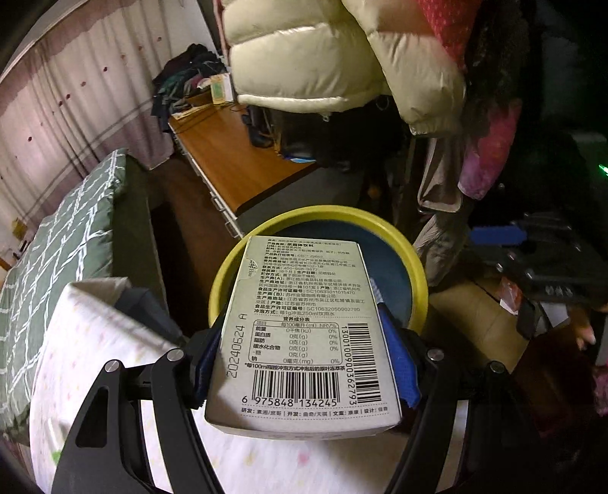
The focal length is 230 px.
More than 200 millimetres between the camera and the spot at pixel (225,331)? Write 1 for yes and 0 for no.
0
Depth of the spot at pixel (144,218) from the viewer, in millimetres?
1105 millimetres
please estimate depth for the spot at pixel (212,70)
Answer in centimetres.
132.0 centimetres
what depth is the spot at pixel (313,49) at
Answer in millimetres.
200 millimetres
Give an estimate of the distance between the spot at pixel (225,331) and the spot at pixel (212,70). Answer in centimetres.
200.1 centimetres
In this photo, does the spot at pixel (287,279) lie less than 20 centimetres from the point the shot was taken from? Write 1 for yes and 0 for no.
1
